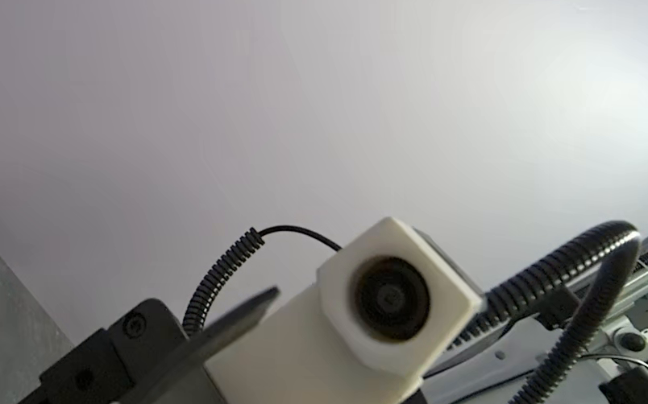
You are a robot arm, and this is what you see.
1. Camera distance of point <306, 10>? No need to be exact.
Its depth is about 62 centimeters.
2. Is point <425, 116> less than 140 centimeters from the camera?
Yes.
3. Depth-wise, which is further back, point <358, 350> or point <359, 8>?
It's point <359, 8>.
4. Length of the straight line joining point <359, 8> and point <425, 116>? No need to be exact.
Somewhere around 15 centimeters.
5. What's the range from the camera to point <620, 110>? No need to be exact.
Its depth is about 78 centimeters.
